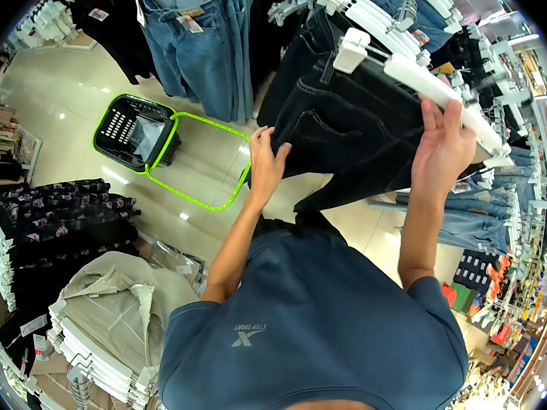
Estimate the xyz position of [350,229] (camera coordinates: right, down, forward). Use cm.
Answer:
(63.6, 19.8, 165.8)

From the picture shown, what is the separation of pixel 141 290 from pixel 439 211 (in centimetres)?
66.0

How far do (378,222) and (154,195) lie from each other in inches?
72.40

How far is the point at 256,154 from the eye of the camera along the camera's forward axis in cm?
41.9

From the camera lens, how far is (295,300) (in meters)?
0.261

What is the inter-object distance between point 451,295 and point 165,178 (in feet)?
10.735

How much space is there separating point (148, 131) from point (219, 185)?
64.3 centimetres

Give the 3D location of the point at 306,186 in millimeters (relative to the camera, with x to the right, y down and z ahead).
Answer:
(210, -119, 1335)

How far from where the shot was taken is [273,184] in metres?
0.412

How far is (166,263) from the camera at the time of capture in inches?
48.07

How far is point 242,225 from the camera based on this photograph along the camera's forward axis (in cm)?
40.9

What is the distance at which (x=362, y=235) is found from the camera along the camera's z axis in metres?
1.741

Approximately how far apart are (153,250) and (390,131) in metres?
1.483

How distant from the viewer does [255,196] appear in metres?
0.409

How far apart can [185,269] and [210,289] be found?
1.078m

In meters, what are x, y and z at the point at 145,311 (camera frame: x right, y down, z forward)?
(-0.322, 0.262, 0.404)

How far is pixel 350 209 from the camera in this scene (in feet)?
4.981

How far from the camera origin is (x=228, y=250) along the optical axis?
40.4 centimetres
